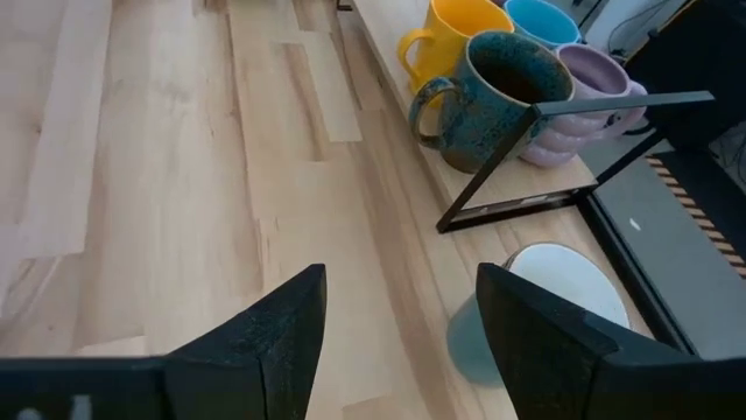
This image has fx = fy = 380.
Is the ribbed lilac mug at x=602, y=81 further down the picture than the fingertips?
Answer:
No.
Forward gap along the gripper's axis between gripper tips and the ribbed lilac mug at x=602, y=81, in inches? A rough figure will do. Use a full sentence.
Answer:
Counting only the direction the gripper points, the ribbed lilac mug at x=602, y=81 is ahead of the jaw tips by 12 inches.
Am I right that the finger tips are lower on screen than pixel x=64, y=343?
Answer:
No.
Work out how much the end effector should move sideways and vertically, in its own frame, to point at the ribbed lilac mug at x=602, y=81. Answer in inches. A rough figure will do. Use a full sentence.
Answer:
In the gripper's own frame, pointing the fingers straight at the ribbed lilac mug at x=602, y=81 calls for a shift of 9 inches to the right and 2 inches up.
